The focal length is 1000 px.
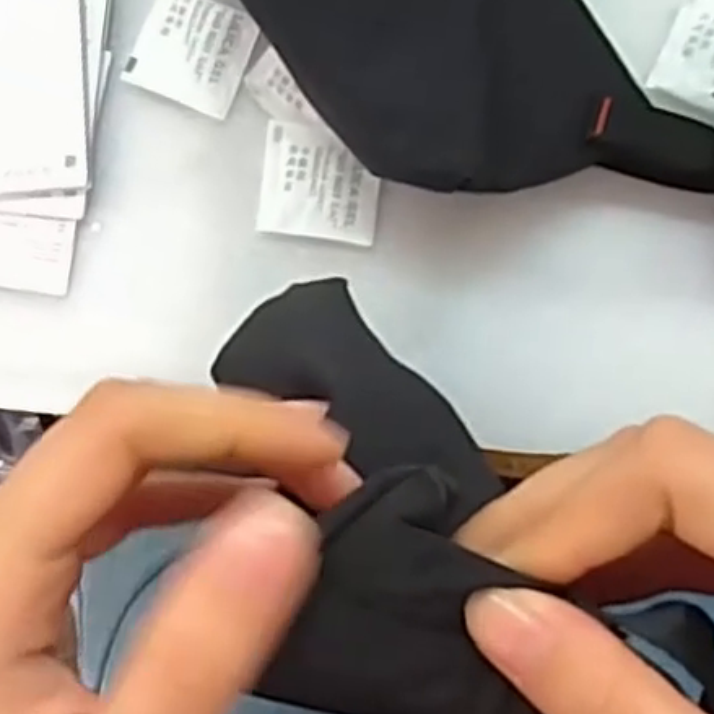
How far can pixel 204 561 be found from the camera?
0.17m

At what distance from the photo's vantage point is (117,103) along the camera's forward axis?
0.36 m

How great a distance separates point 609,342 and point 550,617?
181 mm

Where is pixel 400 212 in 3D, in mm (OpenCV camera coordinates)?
(16, -52, 355)

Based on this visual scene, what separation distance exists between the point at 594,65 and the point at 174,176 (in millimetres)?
155

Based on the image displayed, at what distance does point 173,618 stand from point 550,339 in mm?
211

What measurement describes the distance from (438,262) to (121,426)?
19.2 cm

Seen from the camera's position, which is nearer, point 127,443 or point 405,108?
point 127,443

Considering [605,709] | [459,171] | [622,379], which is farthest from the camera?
[622,379]

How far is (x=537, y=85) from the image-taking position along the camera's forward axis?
31.3cm

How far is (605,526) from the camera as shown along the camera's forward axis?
0.17 m

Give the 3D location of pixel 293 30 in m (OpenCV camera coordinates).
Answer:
(-0.021, -0.107, 0.319)

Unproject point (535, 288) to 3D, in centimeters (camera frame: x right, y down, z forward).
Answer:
(6.2, -2.4, 34.7)

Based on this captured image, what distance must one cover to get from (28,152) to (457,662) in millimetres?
262

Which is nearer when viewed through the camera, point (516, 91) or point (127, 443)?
point (127, 443)

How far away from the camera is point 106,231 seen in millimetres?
370

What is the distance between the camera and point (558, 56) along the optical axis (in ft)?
1.04

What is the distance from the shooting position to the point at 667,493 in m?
0.17

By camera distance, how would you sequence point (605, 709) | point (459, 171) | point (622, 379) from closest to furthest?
1. point (605, 709)
2. point (459, 171)
3. point (622, 379)

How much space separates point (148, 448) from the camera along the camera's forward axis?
18.4cm

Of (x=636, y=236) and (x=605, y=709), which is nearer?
(x=605, y=709)

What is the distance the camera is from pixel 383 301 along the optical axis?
35.5 cm

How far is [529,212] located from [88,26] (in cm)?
17.5
